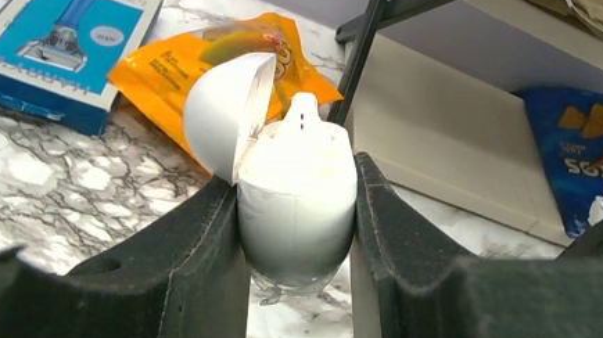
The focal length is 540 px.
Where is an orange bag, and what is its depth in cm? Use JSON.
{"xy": [154, 76], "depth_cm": 44.2}
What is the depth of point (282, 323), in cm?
39.6
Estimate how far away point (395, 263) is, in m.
0.076
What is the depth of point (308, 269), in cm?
10.3
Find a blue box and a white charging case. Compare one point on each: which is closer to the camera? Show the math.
Blue box: at (43, 56), depth ≈ 43.9 cm
White charging case: at (290, 166), depth ≈ 10.6 cm
Compare the depths: 10.6 < 43.9
Answer: white charging case
